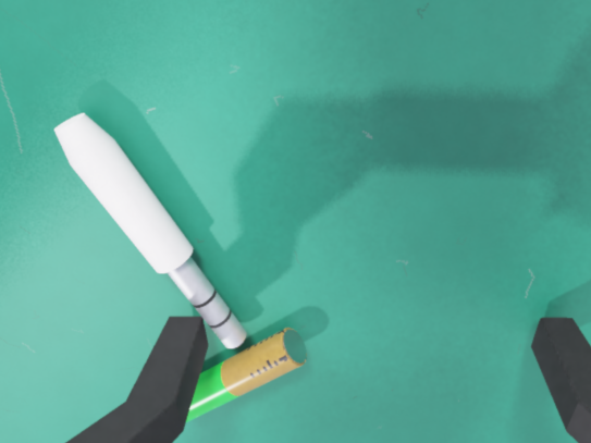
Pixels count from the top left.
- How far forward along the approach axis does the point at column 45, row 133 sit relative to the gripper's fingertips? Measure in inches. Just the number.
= 0.2
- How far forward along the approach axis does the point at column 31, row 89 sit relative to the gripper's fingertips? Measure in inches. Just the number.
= 0.2
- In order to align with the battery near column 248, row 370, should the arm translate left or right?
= left
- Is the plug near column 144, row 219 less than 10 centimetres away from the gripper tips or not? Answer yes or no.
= yes
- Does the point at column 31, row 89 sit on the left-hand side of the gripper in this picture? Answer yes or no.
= yes
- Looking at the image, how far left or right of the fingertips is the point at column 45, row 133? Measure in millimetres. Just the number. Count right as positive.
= -69
